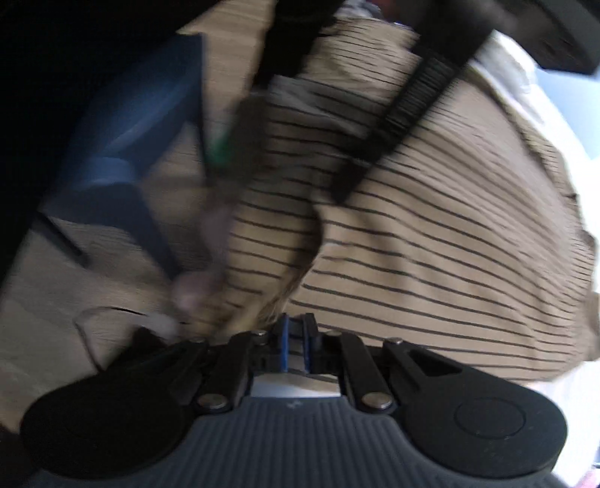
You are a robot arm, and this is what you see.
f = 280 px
Q: distance between the wooden floor seen at (56, 300) and the spot at pixel (323, 344)?

The distance is about 30.9 in.

depth from camera for the wooden floor seen at (56, 300)

Somewhere near 20.9 in.

As seen in the photo, which lies farther from the camera: the spot at pixel (420, 140) or the spot at pixel (219, 410)?

The spot at pixel (420, 140) lies farther out.

How much further away from here is the spot at pixel (323, 344) than the spot at pixel (295, 465)?

By about 2.1 in.

Which has the larger distance to the camera, the spot at pixel (60, 323) or the spot at pixel (332, 348)?

The spot at pixel (60, 323) is deeper.

What distance is the spot at pixel (446, 452) from the camera at?

Maybe 1.4 in.

In the actual world, the spot at pixel (60, 323) is how far from the spot at pixel (446, 452)?

32.2 in

